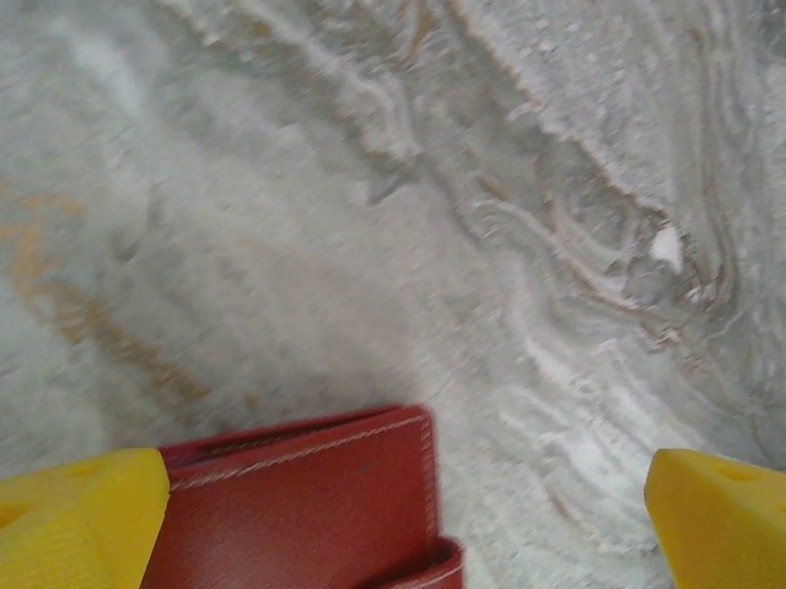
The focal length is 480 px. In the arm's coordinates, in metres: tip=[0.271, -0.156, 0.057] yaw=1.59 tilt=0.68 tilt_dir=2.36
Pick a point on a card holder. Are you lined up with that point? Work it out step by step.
Card holder: pixel (307, 503)
Going straight down, the gripper lands at: (345, 437)
Error right in the picture ≈ -0.010 m
Error up in the picture ≈ -0.014 m
Picture right, in the arm's axes = (cos(yaw), sin(yaw)) = (cos(1.59), sin(1.59)) = (-0.019, 1.000)
Picture up, in the arm's axes = (-sin(yaw), cos(yaw)) = (-1.000, -0.019)
Move = error right × picture right + error up × picture up = -0.010 × (-0.019, 1.000) + (-0.014) × (-1.000, -0.019) = (0.014, -0.010) m
Target = tip + move = (0.271, -0.156) + (0.014, -0.010) = (0.285, -0.166) m
Length of the move = √(0.014² + (-0.010)²) = 0.017 m
Lined up (within 0.02 m)? 0.017 < 0.02, so yes
